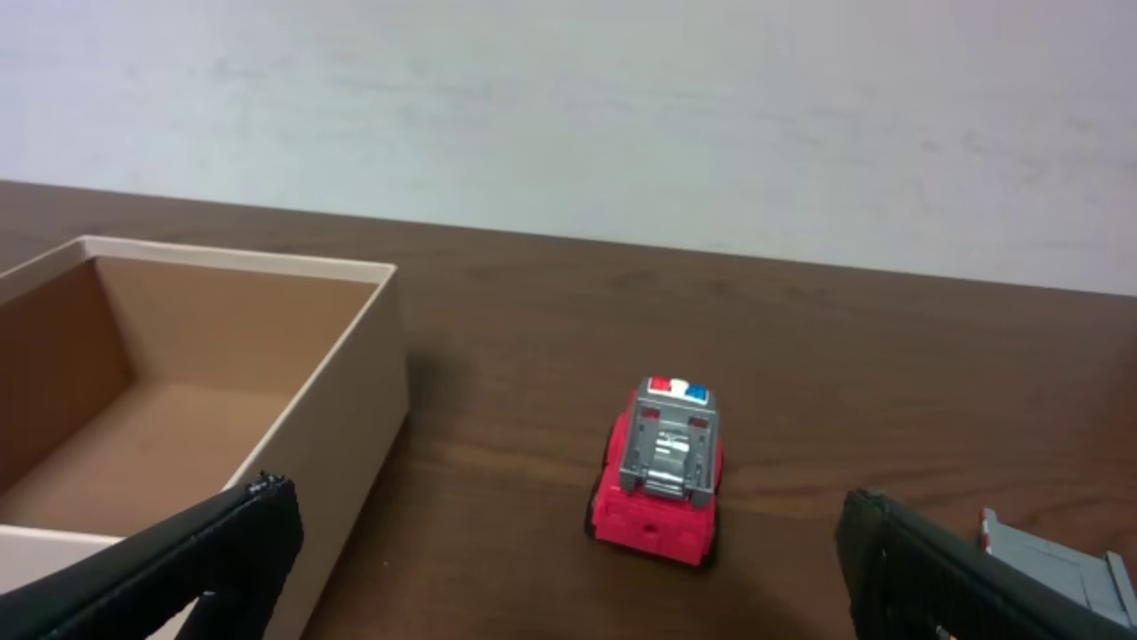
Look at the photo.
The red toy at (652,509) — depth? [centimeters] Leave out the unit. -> 24.6
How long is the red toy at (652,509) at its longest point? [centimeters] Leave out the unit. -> 8.2
